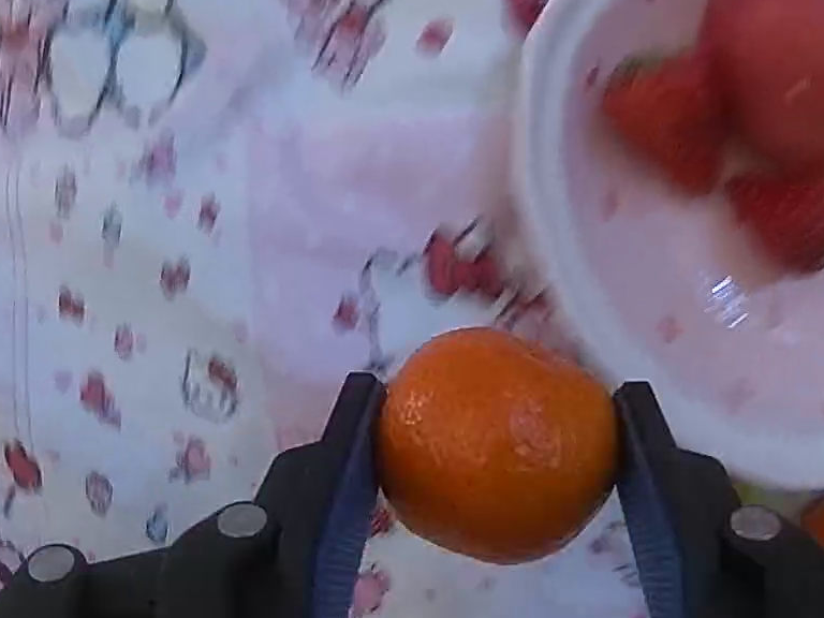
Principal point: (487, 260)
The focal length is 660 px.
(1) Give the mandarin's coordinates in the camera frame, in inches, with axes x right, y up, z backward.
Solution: [0.0, -1.4, -4.0]
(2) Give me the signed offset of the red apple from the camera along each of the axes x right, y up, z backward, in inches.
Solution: [3.6, 1.9, -6.5]
